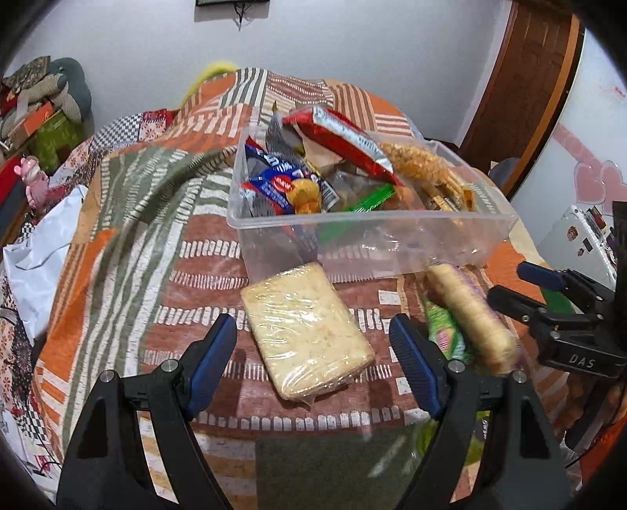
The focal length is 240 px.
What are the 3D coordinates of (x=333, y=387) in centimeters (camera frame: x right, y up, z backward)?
(1.0, -7.1, -11.4)

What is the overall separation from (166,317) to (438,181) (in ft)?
0.94

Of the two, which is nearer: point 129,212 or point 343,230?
point 343,230

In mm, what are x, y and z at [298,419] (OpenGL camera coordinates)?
(-10, -98, -118)

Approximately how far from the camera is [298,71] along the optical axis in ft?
3.89

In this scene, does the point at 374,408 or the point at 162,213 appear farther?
the point at 162,213

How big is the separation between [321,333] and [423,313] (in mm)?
101

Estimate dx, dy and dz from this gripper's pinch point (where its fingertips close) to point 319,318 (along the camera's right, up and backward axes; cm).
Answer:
(0.3, -0.2, -0.2)

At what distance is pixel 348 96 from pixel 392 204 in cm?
57.5

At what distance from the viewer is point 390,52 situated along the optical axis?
1.16m

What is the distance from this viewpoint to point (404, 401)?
127 mm

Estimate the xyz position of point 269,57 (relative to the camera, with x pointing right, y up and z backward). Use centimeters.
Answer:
(-26.6, 115.8, -105.9)

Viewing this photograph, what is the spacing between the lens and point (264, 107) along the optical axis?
44.8 cm

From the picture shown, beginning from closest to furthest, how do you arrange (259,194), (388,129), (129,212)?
(259,194) < (129,212) < (388,129)

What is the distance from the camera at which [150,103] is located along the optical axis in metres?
1.00

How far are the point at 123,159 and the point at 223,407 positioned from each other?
0.33m

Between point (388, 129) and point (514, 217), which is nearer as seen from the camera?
point (514, 217)

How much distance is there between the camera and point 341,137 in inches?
6.93

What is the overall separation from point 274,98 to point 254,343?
1.789ft

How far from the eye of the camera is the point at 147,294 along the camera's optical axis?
0.17 metres

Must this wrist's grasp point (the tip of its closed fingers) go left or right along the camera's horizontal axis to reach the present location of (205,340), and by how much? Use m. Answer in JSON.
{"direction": "left", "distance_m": 0.044}

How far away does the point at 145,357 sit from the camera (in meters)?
0.13

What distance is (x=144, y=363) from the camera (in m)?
0.12

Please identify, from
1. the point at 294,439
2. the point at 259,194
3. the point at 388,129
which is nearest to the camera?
the point at 294,439

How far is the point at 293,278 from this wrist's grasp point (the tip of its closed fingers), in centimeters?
2.9

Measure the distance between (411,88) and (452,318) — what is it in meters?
1.94

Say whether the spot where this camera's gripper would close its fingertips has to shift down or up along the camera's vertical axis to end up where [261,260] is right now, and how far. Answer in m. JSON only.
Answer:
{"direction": "up", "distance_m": 0.030}
